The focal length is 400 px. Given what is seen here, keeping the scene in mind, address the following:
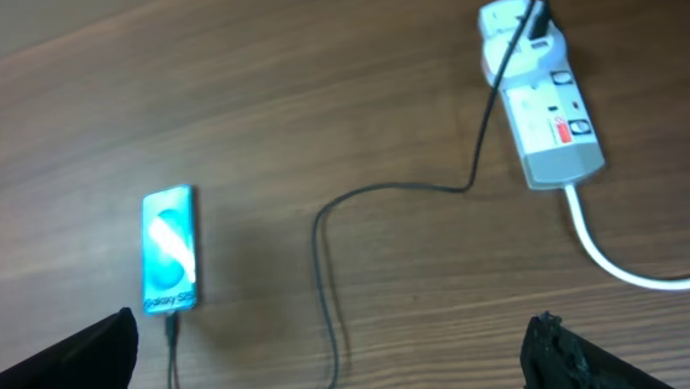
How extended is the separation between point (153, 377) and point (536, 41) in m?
0.522

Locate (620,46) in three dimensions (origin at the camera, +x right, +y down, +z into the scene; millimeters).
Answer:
(288, -155, 423)

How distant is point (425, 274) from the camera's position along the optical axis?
399 millimetres

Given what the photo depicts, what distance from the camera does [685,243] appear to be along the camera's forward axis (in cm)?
35.8

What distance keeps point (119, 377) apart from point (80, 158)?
0.566m

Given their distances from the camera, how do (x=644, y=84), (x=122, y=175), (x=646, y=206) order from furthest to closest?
(x=122, y=175) > (x=644, y=84) > (x=646, y=206)

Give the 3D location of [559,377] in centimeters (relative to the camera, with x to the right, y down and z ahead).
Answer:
(4.3, 3.7, 8.2)

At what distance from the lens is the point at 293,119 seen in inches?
19.06

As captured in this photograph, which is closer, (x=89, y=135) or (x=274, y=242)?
(x=274, y=242)

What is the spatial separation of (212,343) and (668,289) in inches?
16.98

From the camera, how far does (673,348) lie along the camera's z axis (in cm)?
34.0

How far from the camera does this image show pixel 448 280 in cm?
39.3

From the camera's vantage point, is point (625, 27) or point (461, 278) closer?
point (461, 278)

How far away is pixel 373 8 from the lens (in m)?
0.505

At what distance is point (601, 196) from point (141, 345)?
0.504 m

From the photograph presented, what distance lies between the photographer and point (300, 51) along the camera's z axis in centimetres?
51.1

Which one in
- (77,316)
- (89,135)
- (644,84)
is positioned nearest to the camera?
(644,84)

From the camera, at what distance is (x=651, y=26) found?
422 millimetres

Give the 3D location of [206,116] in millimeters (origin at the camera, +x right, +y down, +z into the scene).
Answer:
(-181, -102, 515)

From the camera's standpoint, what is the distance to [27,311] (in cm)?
49.0

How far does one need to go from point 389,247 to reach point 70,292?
0.398 meters

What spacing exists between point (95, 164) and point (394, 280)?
43.2 centimetres

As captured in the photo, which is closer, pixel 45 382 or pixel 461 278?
pixel 45 382
